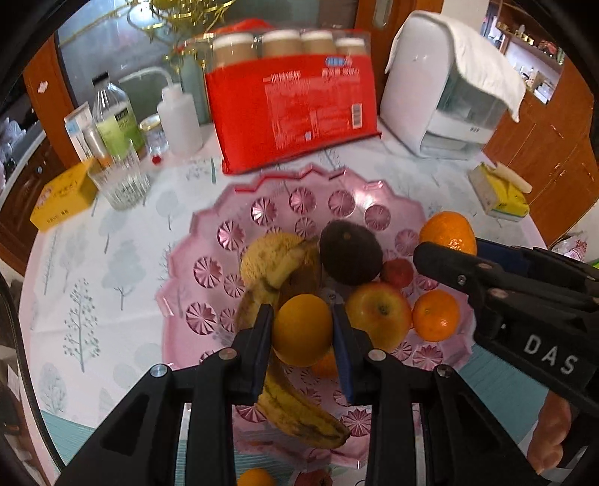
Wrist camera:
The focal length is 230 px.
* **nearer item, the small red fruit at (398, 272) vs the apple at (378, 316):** apple
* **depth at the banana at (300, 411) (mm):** 122
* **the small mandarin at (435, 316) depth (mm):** 158
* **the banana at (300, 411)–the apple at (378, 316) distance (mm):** 94
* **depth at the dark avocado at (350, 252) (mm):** 179
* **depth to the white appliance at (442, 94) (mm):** 242
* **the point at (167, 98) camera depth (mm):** 247
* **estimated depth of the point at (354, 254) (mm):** 180
